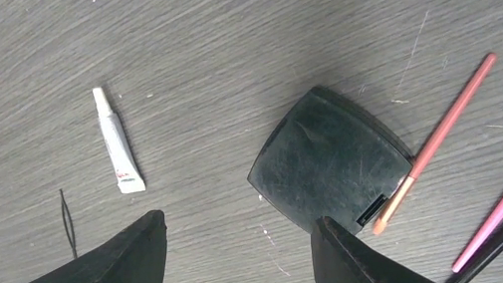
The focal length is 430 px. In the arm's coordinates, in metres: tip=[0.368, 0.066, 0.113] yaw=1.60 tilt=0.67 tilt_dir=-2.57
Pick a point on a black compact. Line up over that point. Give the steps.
Black compact: pixel (331, 166)
Where the gripper would land: (298, 161)
Error right in the picture ≈ 0.017 m
Error up in the picture ≈ 0.000 m
Picture right, in the arm's axes = (cos(yaw), sin(yaw)) = (cos(1.60), sin(1.60)) = (-0.029, 1.000)
Picture up, in the arm's axes = (-sin(yaw), cos(yaw)) = (-1.000, -0.029)
Move = error right × picture right + error up × picture up = 0.017 × (-0.029, 1.000) + 0.000 × (-1.000, -0.029) = (0.000, 0.017) m
New position = tip + move = (0.368, 0.066) + (0.000, 0.017) = (0.368, 0.083) m
Distance to move = √(0.000² + 0.017²) = 0.017 m
Lined up before moving (within 0.02 m)? 0.017 < 0.02, so yes
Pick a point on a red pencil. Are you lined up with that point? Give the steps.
Red pencil: pixel (475, 82)
Where the gripper would land: (298, 161)
Error right in the picture ≈ 0.077 m
Error up in the picture ≈ 0.042 m
Picture right, in the arm's axes = (cos(yaw), sin(yaw)) = (cos(1.60), sin(1.60)) = (-0.029, 1.000)
Picture up, in the arm's axes = (-sin(yaw), cos(yaw)) = (-1.000, -0.029)
Move = error right × picture right + error up × picture up = 0.077 × (-0.029, 1.000) + 0.042 × (-1.000, -0.029) = (-0.044, 0.076) m
New position = tip + move = (0.368, 0.066) + (-0.044, 0.076) = (0.324, 0.142) m
Distance to move = √((-0.044)² + 0.076²) = 0.088 m
Lined up (within 0.02 m)? 0.088 ≥ 0.02, so no
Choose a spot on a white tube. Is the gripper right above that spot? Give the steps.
White tube: pixel (128, 178)
Where the gripper would land: (298, 161)
Error right in the picture ≈ -0.117 m
Error up in the picture ≈ -0.029 m
Picture right, in the arm's axes = (cos(yaw), sin(yaw)) = (cos(1.60), sin(1.60)) = (-0.029, 1.000)
Picture up, in the arm's axes = (-sin(yaw), cos(yaw)) = (-1.000, -0.029)
Move = error right × picture right + error up × picture up = -0.117 × (-0.029, 1.000) + (-0.029) × (-1.000, -0.029) = (0.032, -0.116) m
New position = tip + move = (0.368, 0.066) + (0.032, -0.116) = (0.400, -0.050) m
Distance to move = √(0.032² + (-0.116)²) = 0.120 m
Lined up (within 0.02 m)? 0.120 ≥ 0.02, so no
